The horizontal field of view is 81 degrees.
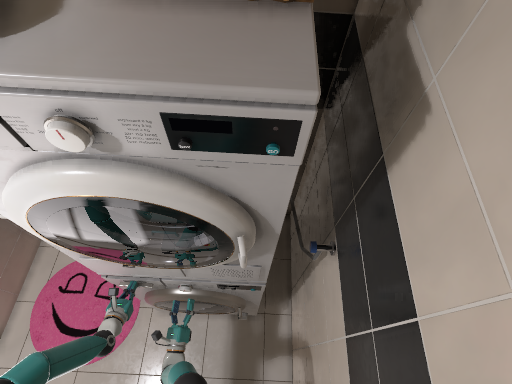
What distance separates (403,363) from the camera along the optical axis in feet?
1.725

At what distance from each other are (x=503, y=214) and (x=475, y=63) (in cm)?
20.1

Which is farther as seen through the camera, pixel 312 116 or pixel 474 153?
pixel 474 153

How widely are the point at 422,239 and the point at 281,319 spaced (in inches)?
58.85

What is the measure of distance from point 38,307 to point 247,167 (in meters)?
1.992

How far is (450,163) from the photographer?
1.410 ft

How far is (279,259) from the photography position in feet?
6.535

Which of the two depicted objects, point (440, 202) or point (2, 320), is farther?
point (2, 320)

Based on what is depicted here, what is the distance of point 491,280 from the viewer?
34.6 centimetres

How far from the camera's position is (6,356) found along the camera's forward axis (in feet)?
5.449

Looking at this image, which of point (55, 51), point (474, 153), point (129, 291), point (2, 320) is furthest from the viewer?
point (2, 320)

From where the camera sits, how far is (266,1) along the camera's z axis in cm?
40.7

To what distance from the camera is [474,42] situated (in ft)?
1.296

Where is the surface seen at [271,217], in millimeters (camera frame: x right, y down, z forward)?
(30, 50, 590)

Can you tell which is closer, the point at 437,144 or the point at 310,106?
the point at 310,106

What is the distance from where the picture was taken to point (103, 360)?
166.9cm

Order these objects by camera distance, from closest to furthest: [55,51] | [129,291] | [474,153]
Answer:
[55,51] < [474,153] < [129,291]

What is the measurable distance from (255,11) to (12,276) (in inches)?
83.09

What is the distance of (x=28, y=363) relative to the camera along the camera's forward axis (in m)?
0.669

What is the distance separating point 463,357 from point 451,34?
449 mm

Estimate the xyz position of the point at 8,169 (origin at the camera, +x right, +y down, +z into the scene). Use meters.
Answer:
(-0.393, -0.036, 0.476)

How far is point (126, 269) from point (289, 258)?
4.066 feet

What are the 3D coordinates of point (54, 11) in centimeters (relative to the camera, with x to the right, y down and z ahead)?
(-25.3, -22.7, 37.7)
